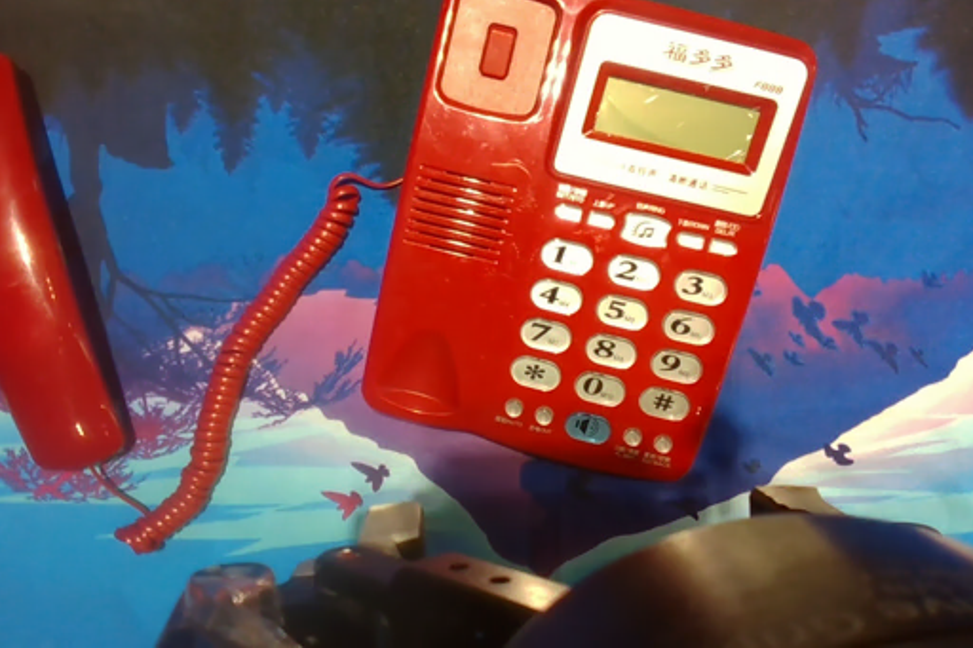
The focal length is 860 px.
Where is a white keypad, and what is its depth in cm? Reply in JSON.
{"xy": [631, 270], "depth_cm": 38.1}
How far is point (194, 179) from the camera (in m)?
0.426
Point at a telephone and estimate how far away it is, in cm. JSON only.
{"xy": [614, 107], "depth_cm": 36.9}
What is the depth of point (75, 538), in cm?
43.1
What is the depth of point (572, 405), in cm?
39.6
